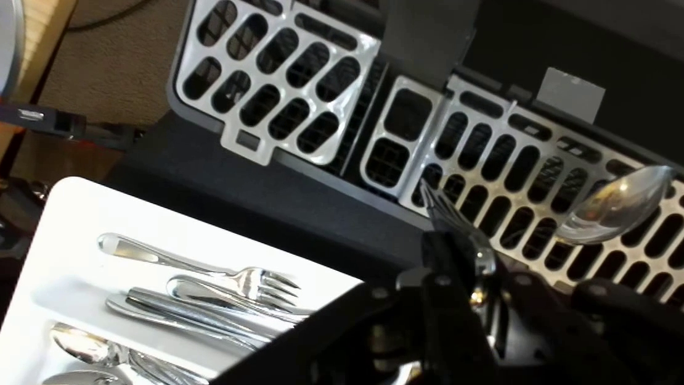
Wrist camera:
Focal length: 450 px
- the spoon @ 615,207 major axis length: 5 cm.
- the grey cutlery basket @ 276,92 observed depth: 22 cm.
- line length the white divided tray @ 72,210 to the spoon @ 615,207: 35 cm.
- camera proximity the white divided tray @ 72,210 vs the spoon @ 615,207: The spoon.
